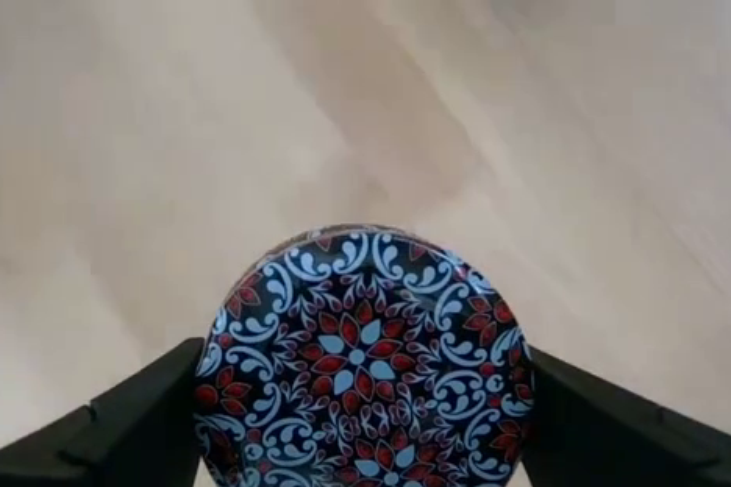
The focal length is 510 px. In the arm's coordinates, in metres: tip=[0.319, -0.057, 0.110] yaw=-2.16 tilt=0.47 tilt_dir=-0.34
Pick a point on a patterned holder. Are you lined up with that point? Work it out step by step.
Patterned holder: pixel (360, 389)
Going straight down, the gripper lands at: (362, 365)
Offset right in the picture ≈ 0.001 m
Offset up in the picture ≈ -0.003 m
Picture right, in the arm's axes = (cos(yaw), sin(yaw)) = (cos(-2.16), sin(-2.16)) = (-0.556, -0.831)
Picture up, in the arm's axes = (-sin(yaw), cos(yaw)) = (0.831, -0.556)
Move = offset right × picture right + offset up × picture up = 0.001 × (-0.556, -0.831) + (-0.003) × (0.831, -0.556) = (-0.003, 0.001) m
Target = tip + move = (0.319, -0.057) + (-0.003, 0.001) = (0.316, -0.056) m
Distance to move = √((-0.003)² + 0.001²) = 0.003 m
Lined up (within 0.02 m)? 0.003 < 0.02, so yes
